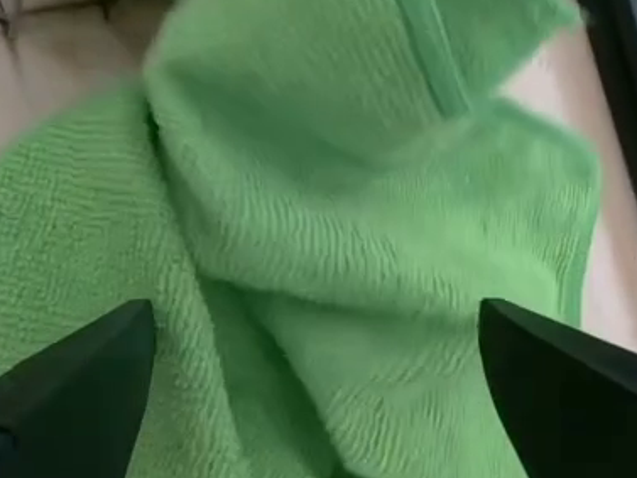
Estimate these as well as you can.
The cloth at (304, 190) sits 1.1in from the gripper's fingertips.
